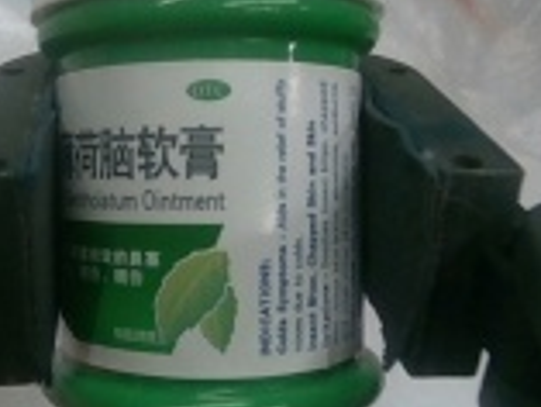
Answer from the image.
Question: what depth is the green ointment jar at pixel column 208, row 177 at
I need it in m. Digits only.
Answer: 0.086

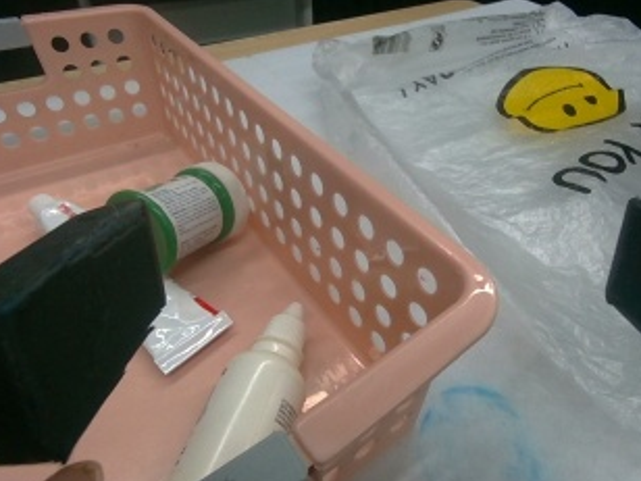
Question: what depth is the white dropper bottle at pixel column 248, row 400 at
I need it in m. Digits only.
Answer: 0.150

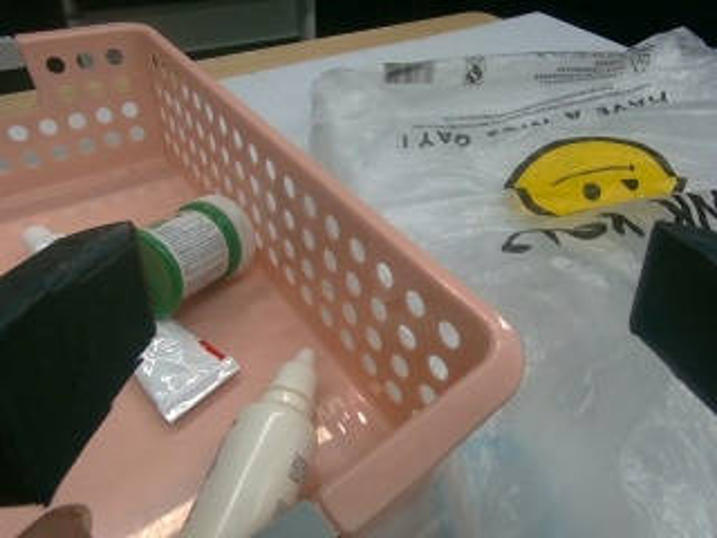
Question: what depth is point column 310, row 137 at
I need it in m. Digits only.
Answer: 0.358

